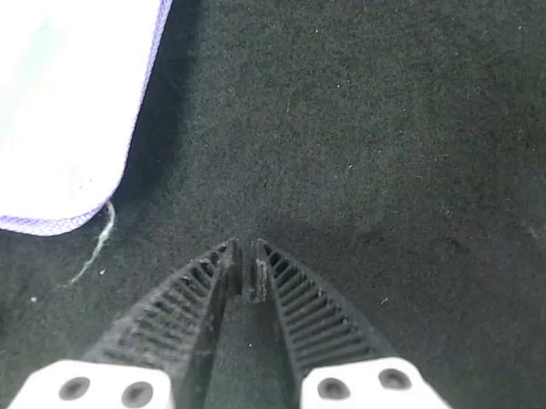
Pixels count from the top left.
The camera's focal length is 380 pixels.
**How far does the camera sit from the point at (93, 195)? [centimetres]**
14.0 cm

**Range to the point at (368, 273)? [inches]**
5.9 in

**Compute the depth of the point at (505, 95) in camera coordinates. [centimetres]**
16.2 cm

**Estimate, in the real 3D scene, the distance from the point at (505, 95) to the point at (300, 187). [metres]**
0.095 m

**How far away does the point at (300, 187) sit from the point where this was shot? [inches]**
6.0 in

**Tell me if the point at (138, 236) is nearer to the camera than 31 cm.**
yes

